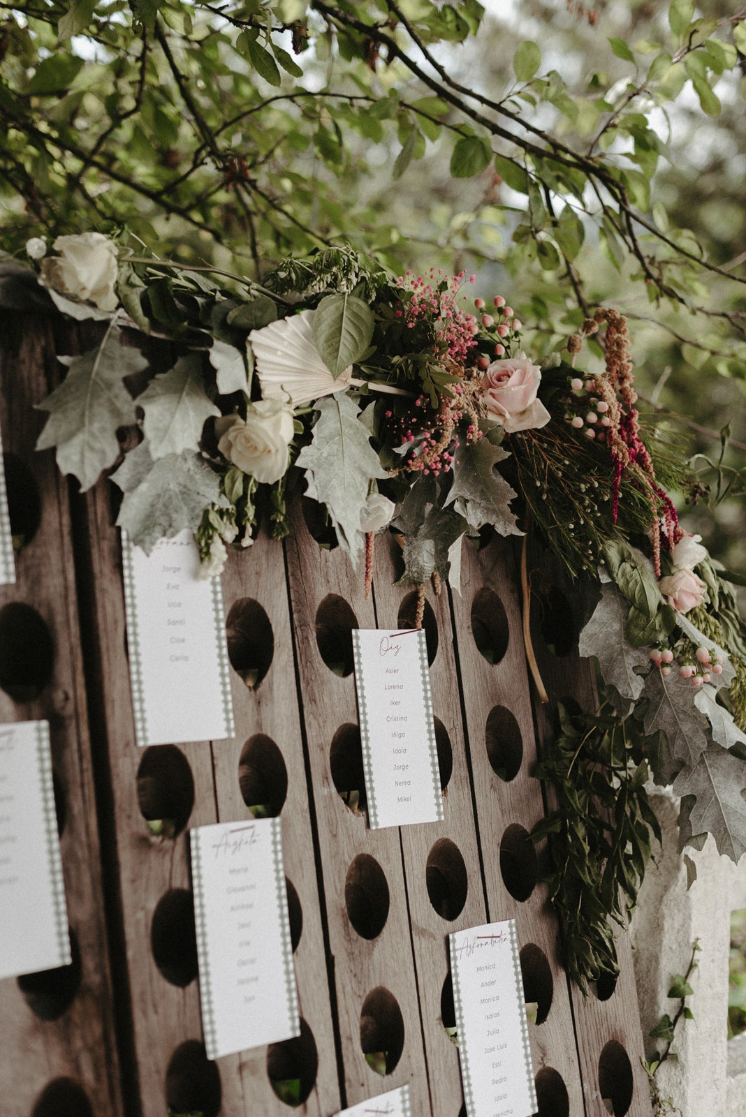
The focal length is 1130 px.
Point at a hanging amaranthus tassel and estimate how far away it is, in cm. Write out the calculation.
Pixel: (369, 561)
Opposite edges: (367, 600), (370, 532)
Size in the image = √((370 - 367)² + (600 - 532)²) = 68 px
Real size ≈ 7.0 cm
Depth = focal length · real size / size in the image = 1130 · 7.0 / 68 = 116.3 cm
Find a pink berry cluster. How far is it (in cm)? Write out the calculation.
Pixel: (434, 433)
Opposite edges: (404, 467), (464, 407)
Size in the image = √((464 - 404)² + (467 - 407)²) = 85 px
Real size ≈ 8.8 cm
Depth = focal length · real size / size in the image = 1130 · 8.8 / 85 = 117.0 cm
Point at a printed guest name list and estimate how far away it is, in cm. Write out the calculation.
Pixel: (175, 646)
Opposite edges: (162, 541), (188, 740)
Size in the image = √((188 - 162)² + (740 - 541)²) = 201 px
Real size ≈ 18.5 cm
Depth = focal length · real size / size in the image = 1130 · 18.5 / 201 = 104.0 cm
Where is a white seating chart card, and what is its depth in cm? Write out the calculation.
Pixel: (244, 935)
Opposite edges: (235, 824), (250, 1047)
Size in the image = √((250 - 235)² + (1047 - 824)²) = 224 px
Real size ≈ 20.6 cm
Depth = focal length · real size / size in the image = 1130 · 20.6 / 224 = 103.9 cm
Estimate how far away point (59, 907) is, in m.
0.947
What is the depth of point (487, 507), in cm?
118.8
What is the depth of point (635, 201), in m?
1.548
